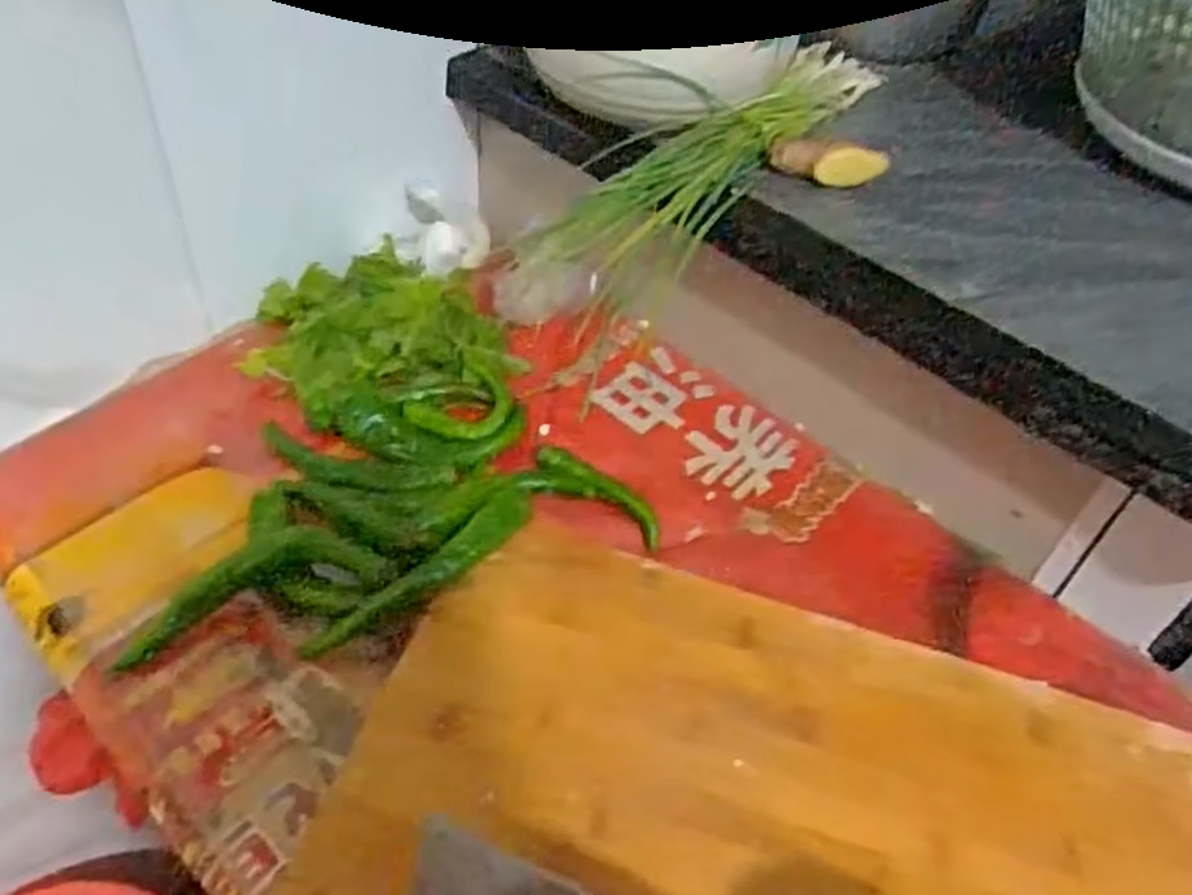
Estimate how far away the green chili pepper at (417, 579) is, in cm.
48.3
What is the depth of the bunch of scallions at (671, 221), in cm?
57.8
